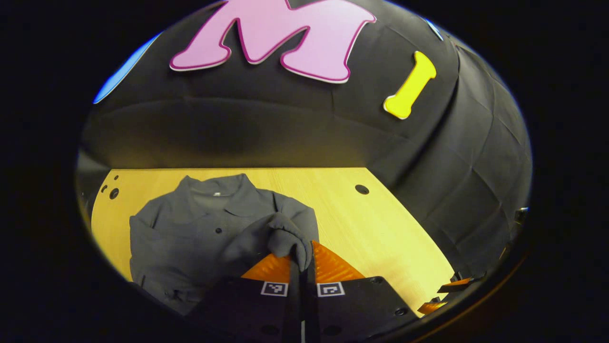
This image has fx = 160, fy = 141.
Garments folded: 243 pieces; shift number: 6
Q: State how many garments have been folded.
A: 243 pieces
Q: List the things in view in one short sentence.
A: A dark grey collared shirt lies on a light wooden table, with an orange and black gripper, black fabric behind and pink, yellow and blue shapes above.
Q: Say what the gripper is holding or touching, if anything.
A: Part of a dark grey shirt
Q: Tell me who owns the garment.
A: Can't tell from the photo
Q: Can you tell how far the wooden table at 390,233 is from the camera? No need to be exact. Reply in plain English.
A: About 35 cm from the camera.
